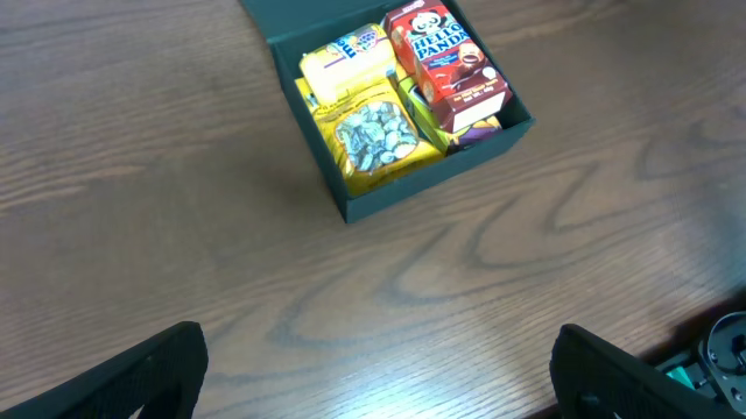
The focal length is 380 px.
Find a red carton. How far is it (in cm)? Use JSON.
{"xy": [464, 87], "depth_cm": 34.7}
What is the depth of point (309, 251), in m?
0.391
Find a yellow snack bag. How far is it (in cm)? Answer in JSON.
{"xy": [379, 150], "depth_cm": 39.0}
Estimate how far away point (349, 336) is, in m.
0.371
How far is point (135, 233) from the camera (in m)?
0.384
